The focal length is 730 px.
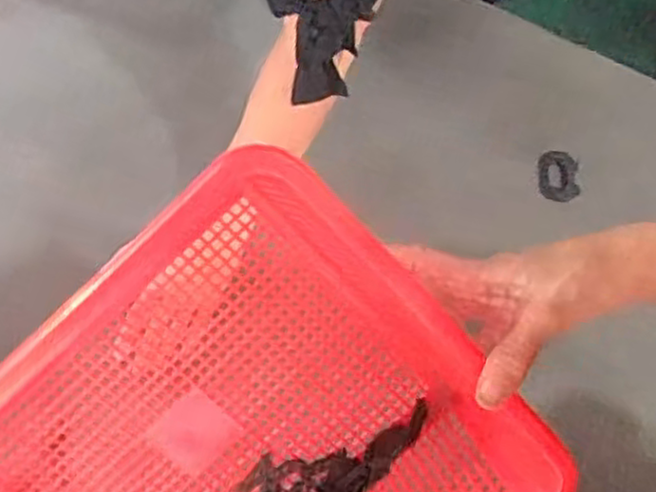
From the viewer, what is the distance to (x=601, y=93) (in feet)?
2.804

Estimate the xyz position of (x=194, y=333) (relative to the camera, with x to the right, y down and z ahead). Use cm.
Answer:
(-8.5, 5.6, 46.0)

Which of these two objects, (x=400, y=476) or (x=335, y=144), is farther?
(x=335, y=144)

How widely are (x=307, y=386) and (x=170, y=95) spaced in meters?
0.438

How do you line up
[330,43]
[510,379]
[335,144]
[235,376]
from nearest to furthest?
[510,379], [235,376], [330,43], [335,144]

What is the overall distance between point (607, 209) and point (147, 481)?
1.838ft

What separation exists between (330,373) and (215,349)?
0.259 feet

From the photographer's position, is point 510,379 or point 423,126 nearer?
point 510,379

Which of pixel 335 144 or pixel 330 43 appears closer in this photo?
pixel 330 43

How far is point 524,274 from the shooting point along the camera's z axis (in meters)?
0.387

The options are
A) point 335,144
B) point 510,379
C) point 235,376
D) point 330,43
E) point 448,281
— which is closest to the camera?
point 510,379

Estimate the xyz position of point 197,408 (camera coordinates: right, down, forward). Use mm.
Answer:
(-85, 106, 473)

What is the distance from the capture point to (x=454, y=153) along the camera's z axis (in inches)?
30.51

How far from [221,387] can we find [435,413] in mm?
147

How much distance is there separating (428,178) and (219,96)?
0.243 metres

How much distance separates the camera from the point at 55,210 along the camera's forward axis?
729 millimetres

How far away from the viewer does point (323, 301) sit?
0.468 m

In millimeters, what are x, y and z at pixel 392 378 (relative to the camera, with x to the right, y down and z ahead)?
(43, 89, 492)

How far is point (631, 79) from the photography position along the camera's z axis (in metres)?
0.867

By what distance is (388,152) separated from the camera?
0.759 meters

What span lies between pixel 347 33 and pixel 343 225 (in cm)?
28.1

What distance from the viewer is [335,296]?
0.467 metres

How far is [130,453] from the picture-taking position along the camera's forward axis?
18.80 inches
